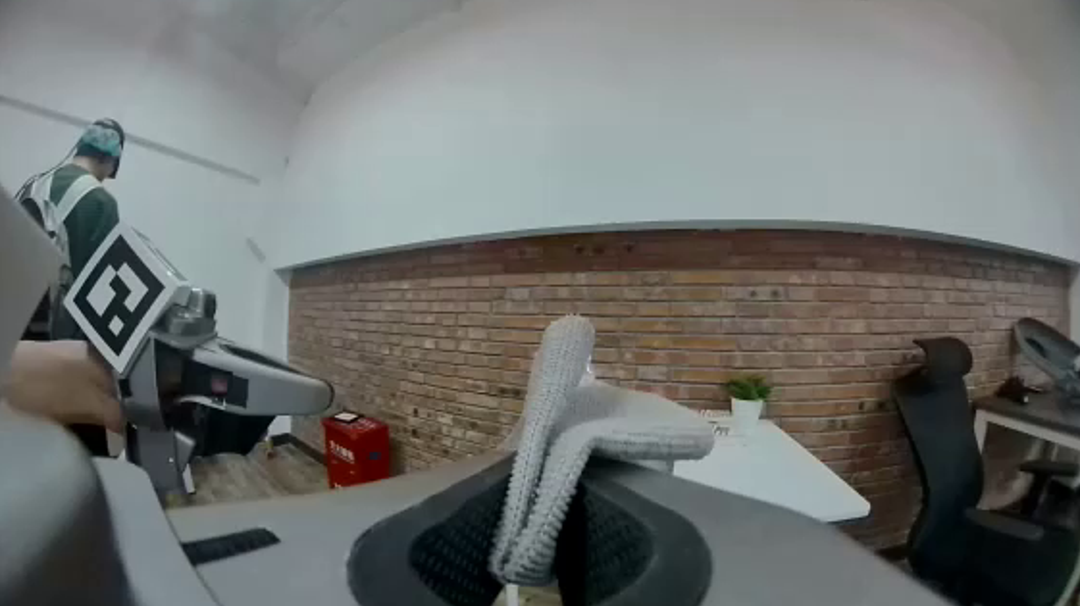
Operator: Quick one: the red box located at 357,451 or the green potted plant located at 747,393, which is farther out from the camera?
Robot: The red box.
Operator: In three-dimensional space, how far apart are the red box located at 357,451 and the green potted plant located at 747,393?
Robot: 164.2 cm.
